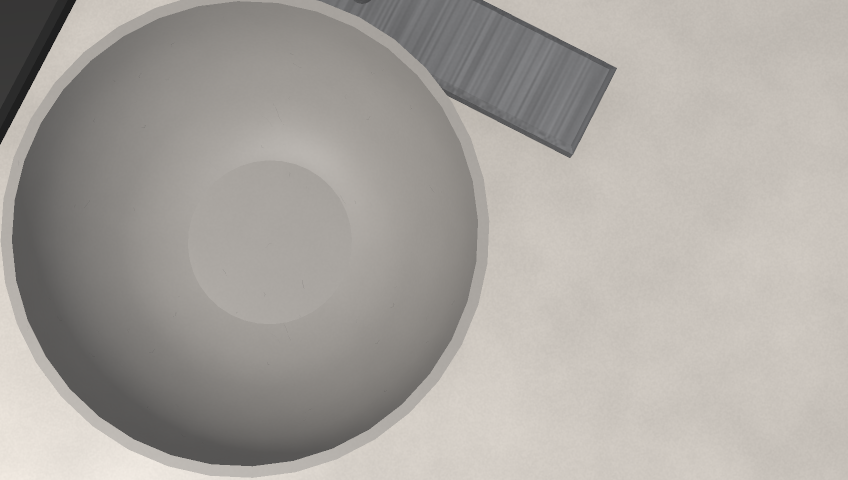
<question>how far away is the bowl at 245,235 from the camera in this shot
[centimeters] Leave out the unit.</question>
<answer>35.7</answer>
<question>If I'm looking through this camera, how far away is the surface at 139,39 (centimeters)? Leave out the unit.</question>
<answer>31.7</answer>
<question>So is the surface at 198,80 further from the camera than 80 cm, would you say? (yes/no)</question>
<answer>no</answer>
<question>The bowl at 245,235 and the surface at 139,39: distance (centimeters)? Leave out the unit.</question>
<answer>7.1</answer>
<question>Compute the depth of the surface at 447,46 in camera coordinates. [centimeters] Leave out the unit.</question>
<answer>35.2</answer>
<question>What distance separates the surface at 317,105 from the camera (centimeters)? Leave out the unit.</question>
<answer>35.1</answer>
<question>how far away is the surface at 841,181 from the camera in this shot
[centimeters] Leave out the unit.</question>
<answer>36.2</answer>
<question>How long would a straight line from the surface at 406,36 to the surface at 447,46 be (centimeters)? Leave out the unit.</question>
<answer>1.3</answer>
